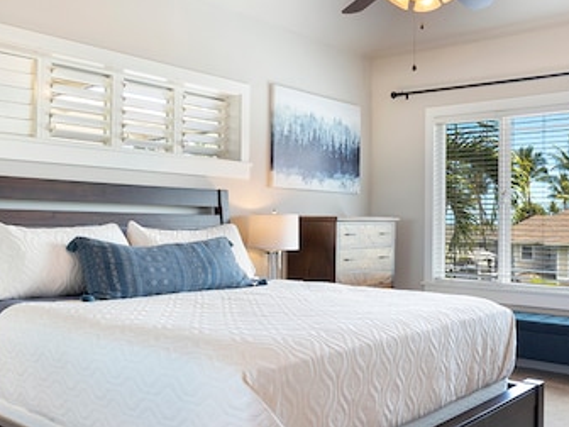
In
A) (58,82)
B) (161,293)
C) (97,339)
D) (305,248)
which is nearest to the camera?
(97,339)

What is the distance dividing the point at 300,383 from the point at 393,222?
3.79 m

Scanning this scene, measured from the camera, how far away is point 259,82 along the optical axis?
4.88 m

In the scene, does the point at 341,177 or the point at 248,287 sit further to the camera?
the point at 341,177

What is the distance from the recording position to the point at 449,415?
241 centimetres

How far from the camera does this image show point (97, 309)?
96.5 inches

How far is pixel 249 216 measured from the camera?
4.70 m

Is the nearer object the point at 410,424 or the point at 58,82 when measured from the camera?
the point at 410,424

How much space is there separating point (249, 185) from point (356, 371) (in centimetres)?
301

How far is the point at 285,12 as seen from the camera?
4879 mm

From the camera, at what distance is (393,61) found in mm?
5868

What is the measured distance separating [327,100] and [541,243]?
2124mm

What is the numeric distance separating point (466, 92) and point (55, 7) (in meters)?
3.38

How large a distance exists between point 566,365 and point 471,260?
1.26 m

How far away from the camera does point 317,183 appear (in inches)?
213

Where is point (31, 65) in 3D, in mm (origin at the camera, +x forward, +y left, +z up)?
(3542, 1426, 834)

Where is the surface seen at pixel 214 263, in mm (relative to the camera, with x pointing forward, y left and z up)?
(3390, 380, -271)

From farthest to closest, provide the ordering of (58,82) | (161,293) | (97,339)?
(58,82)
(161,293)
(97,339)

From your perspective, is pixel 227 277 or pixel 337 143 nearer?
pixel 227 277

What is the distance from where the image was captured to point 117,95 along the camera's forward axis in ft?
12.8

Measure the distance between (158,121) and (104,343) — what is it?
244 centimetres

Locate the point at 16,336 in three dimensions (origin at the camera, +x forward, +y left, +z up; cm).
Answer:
(235, 101, -46)

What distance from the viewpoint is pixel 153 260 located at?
311 centimetres
